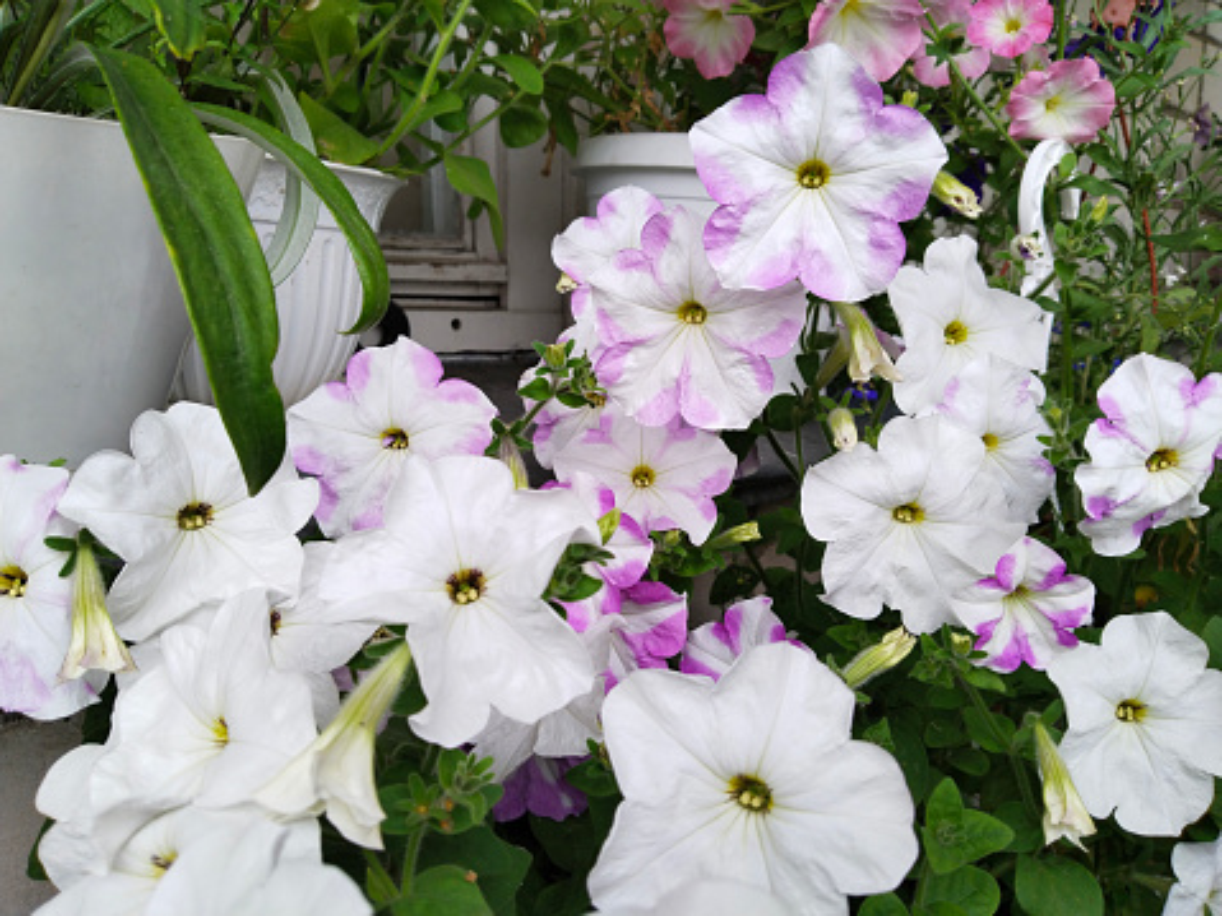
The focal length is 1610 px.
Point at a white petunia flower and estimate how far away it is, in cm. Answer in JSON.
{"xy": [187, 519], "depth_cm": 55.6}
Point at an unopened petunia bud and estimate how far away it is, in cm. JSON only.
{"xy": [93, 623], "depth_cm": 51.8}
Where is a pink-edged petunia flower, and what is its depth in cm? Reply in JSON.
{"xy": [815, 179], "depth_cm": 56.8}
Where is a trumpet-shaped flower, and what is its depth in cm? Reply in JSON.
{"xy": [470, 593], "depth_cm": 47.9}
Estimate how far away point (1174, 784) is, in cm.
56.5
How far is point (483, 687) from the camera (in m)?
0.46
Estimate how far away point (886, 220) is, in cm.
55.8
